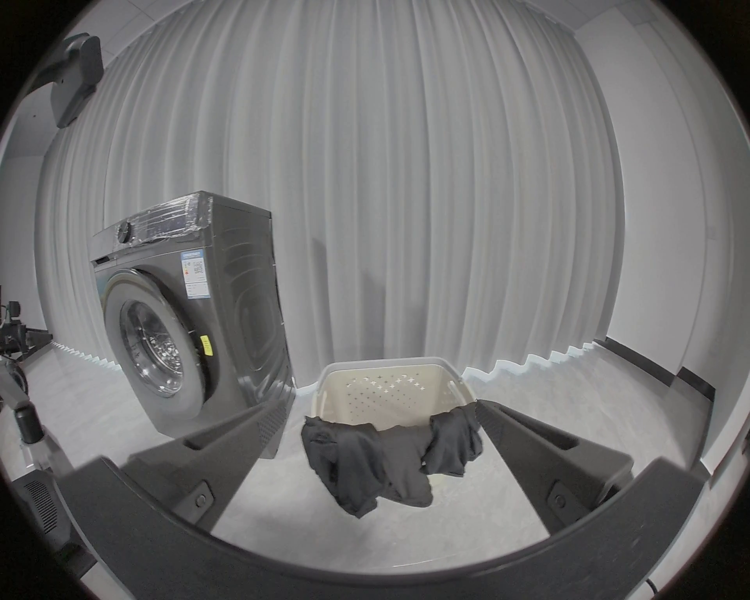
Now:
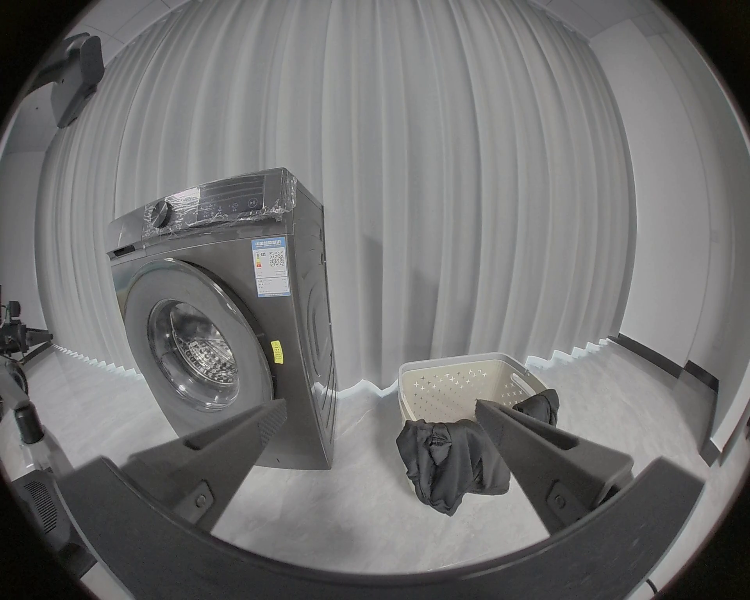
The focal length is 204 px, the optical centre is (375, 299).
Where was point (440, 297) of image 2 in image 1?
[388, 298]
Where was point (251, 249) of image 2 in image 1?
[181, 260]
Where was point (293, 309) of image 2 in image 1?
[214, 309]
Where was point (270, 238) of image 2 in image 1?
[193, 250]
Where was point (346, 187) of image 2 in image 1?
[295, 192]
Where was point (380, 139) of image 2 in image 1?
[324, 144]
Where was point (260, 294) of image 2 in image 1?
[189, 296]
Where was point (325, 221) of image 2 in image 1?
[274, 227]
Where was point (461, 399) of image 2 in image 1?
[400, 402]
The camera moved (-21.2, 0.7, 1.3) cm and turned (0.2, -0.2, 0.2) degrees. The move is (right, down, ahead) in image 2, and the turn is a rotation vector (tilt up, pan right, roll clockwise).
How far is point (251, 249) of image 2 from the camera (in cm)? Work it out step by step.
Same point in image 1: (181, 260)
Lens distortion: too large to triangulate
Depth ≈ 34.2 cm
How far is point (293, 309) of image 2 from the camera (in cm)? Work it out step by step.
Same point in image 1: (214, 309)
Lens distortion: too large to triangulate
Depth ≈ 38.5 cm
